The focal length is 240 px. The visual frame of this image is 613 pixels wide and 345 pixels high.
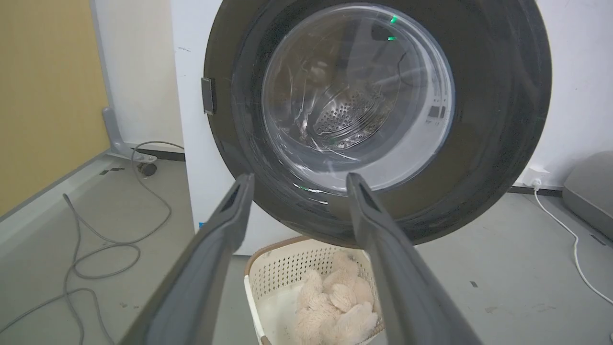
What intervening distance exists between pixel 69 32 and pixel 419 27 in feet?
3.405

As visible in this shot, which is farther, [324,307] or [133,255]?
[133,255]

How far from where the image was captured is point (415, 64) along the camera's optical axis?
429 mm

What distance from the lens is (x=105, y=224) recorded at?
72.8 centimetres

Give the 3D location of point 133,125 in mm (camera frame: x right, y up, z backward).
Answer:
(-755, 185, -1014)

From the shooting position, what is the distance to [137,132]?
3.380 ft

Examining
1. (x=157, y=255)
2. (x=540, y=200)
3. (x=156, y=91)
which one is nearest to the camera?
(x=157, y=255)

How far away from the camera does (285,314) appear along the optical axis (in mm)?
558

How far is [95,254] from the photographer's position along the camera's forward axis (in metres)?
0.632

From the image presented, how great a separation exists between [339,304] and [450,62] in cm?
47.5

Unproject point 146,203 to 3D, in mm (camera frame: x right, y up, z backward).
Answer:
(-573, -131, -833)

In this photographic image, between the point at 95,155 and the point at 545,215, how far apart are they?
202.2 centimetres

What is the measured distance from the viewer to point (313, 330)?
413 mm

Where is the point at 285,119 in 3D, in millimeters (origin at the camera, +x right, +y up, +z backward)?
(-41, 100, -491)

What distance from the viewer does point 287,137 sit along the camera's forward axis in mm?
507

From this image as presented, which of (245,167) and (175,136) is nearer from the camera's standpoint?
(245,167)

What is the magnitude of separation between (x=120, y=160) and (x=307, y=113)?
0.992m

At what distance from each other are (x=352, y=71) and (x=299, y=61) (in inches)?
4.15

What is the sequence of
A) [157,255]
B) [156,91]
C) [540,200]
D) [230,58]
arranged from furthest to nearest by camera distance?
[540,200]
[156,91]
[157,255]
[230,58]

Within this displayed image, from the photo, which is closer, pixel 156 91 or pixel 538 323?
pixel 538 323

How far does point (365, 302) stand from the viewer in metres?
0.452

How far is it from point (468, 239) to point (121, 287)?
1127 mm

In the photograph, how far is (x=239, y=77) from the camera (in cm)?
40.0
